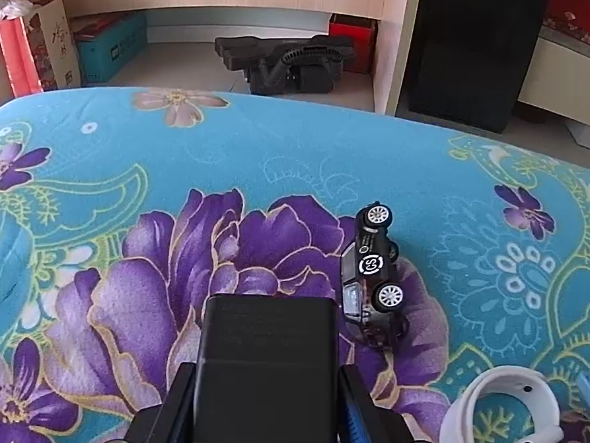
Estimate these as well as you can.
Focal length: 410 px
Is the gripper opening of 1.5 cm too narrow to fit around the black toy car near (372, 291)? Return a boolean.
Answer: true
hey, quick one: if someone slid the black plug adapter over to the black toy car, would it be getting closer to the camera or farther from it?
Answer: farther
To bring the black toy car to the black plug adapter, is the motion to the right or to the left in the image?
Answer: left
To get the black plug adapter to the black toy car, which way does it have to go in the frame: down or up?
Answer: up
